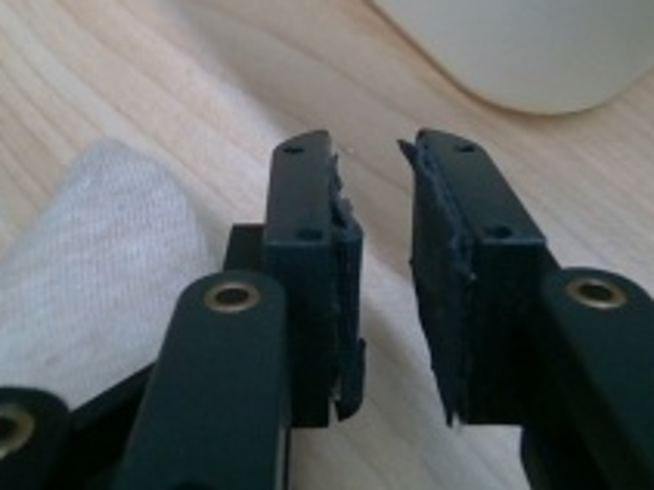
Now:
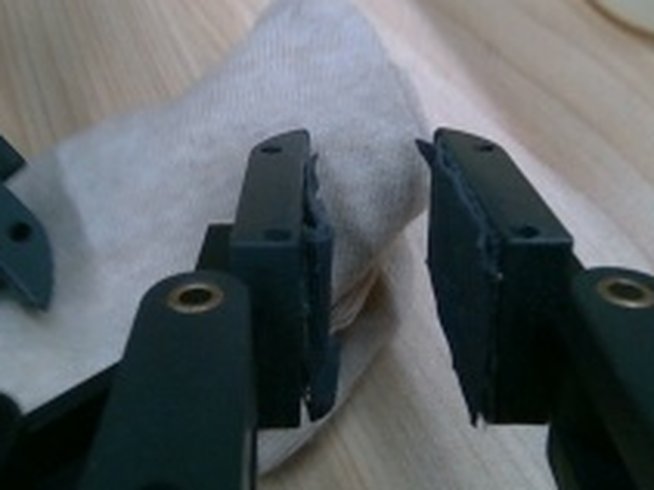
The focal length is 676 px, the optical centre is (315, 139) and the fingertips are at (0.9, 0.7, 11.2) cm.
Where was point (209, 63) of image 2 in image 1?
[17, 219]
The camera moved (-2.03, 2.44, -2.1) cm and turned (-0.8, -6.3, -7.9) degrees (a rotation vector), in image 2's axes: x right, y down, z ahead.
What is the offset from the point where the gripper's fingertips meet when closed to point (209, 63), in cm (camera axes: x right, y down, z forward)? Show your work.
In image 1: (17, 219)
Lens distortion: small
Without the rotation = (17, 219) rotated by (0.8, 6.3, 7.9) degrees = (95, 171)
Parallax in x = 95 - 209 = -114 px
Pixels from centre = 95 - 315 = -220 px
Depth = (focal length * move right - pixels from centre * move ahead) / parallax = (676 * (-2.03) - (-220) * (-2.1)) / (-114) = (-1372.28 - 462) / (-114) = -1834.28 / (-114) = 16.1 cm
Right of the camera = (x - centre x) * depth / focal length = (209 - 315) * 16.1 / 676 = -2.5 cm
Down from the camera = (y - centre y) * depth / focal length = (63 - 139) * 16.1 / 676 = -1.8 cm
Offset = (right, down, depth) - fingertips = (-2.5, -1.8, 16.1) - (0.9, 0.7, 11.2) = (-3.4, -2.5, 4.9) cm
Between the fingers? no
